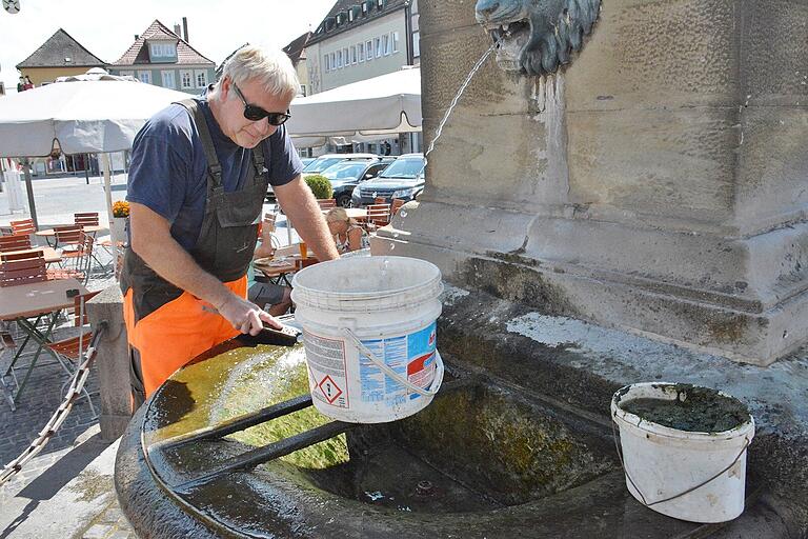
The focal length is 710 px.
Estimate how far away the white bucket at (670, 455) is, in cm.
137.5
